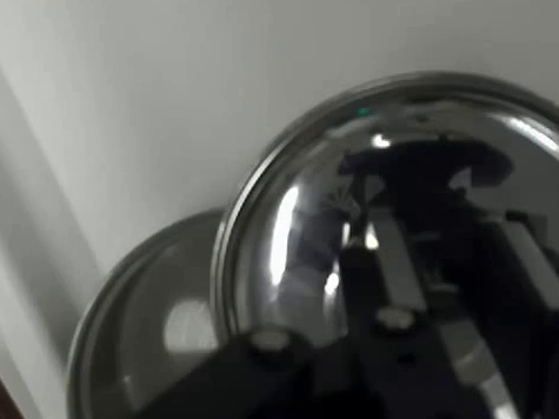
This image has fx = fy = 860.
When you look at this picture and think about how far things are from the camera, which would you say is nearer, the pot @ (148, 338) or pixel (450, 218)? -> Pixel (450, 218).
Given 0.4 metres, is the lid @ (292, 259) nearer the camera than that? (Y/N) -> Y.
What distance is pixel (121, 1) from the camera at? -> ~25.0 centimetres.
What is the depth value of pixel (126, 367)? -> ~24.2 centimetres.
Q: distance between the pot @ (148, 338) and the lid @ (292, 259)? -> ~7.5 centimetres.
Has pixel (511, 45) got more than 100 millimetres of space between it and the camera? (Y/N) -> Y.
